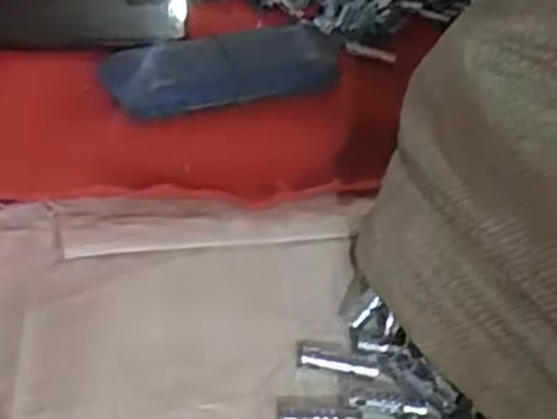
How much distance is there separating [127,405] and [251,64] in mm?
236

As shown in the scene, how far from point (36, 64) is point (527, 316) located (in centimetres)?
36.1

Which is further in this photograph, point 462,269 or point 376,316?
point 376,316

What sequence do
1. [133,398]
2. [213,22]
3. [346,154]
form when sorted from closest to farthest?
[133,398], [346,154], [213,22]

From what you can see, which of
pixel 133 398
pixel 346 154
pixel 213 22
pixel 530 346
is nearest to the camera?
pixel 530 346

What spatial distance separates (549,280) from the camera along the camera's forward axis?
340 millimetres

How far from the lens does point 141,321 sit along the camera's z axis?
41.9cm

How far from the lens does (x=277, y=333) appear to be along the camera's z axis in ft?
1.370

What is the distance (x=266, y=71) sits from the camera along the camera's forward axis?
1.719 feet

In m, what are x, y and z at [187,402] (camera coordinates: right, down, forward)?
(-0.043, 0.091, 0.384)

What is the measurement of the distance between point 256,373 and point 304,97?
0.207 meters

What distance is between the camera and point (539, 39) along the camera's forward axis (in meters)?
0.378

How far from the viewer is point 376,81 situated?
1.816 feet

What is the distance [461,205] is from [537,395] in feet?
0.314

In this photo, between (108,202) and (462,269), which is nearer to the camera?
(462,269)

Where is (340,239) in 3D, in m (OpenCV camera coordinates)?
(0.036, 0.017, 0.466)

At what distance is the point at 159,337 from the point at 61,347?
0.048 meters

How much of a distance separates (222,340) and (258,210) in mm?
89

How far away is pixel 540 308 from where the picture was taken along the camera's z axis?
0.346m

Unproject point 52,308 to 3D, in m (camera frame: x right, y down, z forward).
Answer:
(-0.117, 0.052, 0.424)

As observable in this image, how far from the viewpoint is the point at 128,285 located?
434mm

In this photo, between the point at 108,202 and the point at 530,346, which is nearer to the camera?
the point at 530,346

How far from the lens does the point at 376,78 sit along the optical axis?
0.555m
